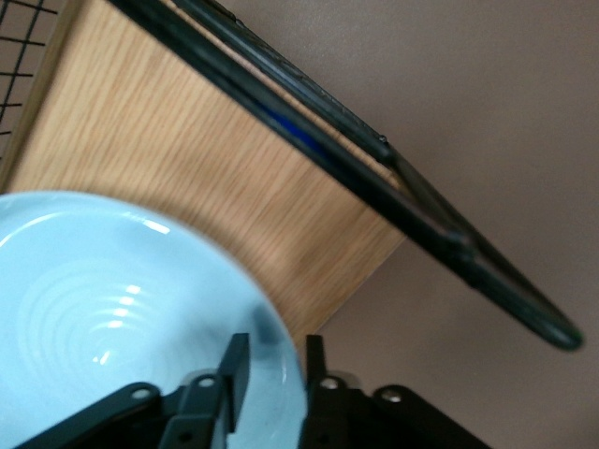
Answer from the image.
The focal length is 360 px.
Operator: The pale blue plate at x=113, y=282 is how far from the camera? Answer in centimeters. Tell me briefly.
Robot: In this image, the depth of the pale blue plate at x=113, y=282 is roughly 15 cm.
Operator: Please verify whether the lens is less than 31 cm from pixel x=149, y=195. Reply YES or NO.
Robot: YES
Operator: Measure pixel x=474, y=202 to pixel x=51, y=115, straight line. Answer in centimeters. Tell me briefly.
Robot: Between pixel x=474, y=202 and pixel x=51, y=115, the distance is 29 cm.
